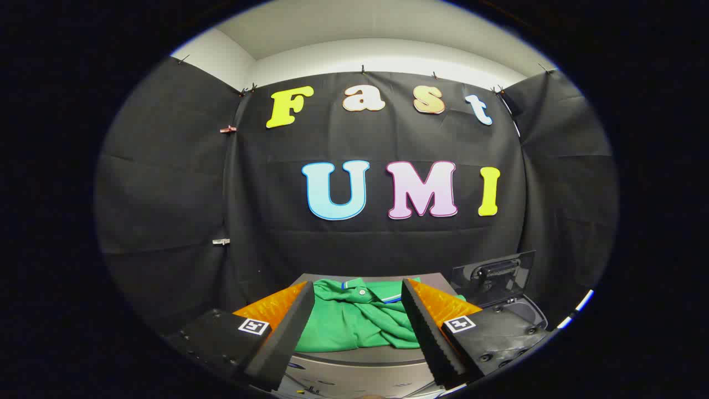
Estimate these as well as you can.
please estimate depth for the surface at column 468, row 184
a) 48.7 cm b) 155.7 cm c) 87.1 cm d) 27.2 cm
c) 87.1 cm
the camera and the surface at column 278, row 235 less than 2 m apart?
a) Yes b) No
a) Yes
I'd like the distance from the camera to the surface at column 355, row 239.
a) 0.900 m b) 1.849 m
a) 0.900 m
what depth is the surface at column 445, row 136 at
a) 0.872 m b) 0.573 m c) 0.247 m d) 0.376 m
a) 0.872 m
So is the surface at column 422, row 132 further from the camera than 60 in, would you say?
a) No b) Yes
a) No
